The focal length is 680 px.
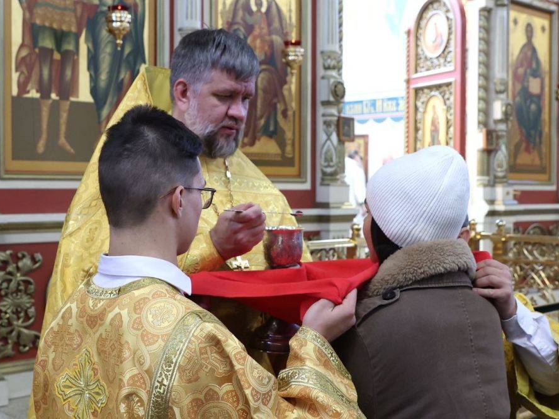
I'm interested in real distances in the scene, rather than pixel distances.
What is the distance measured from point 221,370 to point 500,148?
28.5 ft

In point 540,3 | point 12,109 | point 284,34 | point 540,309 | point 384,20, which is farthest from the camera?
point 384,20

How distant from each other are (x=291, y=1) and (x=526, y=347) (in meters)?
5.62

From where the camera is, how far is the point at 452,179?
1.58 metres

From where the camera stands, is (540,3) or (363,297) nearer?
(363,297)

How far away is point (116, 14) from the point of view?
5.15 m

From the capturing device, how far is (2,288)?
498 cm

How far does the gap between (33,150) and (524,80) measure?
7.49m

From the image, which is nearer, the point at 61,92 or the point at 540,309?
the point at 540,309

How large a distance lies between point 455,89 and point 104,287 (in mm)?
8778

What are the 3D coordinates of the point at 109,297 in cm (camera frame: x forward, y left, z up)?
(148, 37, -19)

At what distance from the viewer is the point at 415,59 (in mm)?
10297

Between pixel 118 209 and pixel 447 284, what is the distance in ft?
2.54

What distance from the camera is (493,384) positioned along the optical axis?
1.59 metres

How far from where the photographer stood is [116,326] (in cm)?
142

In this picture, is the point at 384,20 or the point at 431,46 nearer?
the point at 431,46

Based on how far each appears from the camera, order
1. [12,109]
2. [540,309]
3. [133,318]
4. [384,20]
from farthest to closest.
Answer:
[384,20]
[12,109]
[540,309]
[133,318]

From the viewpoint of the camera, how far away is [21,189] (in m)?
5.03

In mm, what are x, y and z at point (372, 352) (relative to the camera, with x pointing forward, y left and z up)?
(1527, -210, -323)

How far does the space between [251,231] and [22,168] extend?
138 inches

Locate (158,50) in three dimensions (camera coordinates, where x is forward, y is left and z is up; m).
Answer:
(5.75, 1.03, 1.35)

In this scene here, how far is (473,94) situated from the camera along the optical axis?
9.39 m

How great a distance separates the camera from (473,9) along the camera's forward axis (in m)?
9.30
